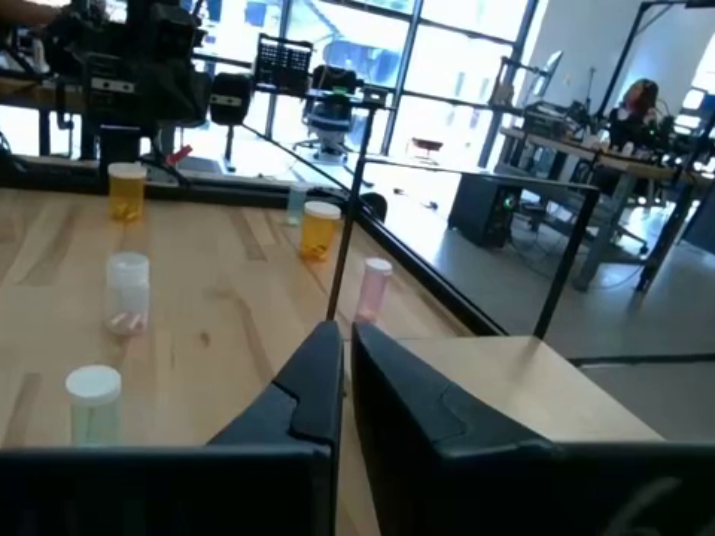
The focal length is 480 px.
(1) How far is the spot at (513, 414) from me, looking through this camera?
[a] 323 mm
[b] 524 mm
Solution: [a]
(2) Calculate the distance from the spot at (46, 392) to the spot at (323, 207).
[a] 78 mm
[b] 224 mm
[c] 132 mm
[d] 378 mm
Solution: [d]
(3) how much deeper in the frame is the spot at (633, 54) than the spot at (323, 207)
[a] 6602 mm
[b] 3182 mm
Solution: [b]
(4) Would you say the spot at (399, 46) is behind the spot at (46, 392), depth-wise, from the camera's view?
[a] No
[b] Yes
Solution: [b]
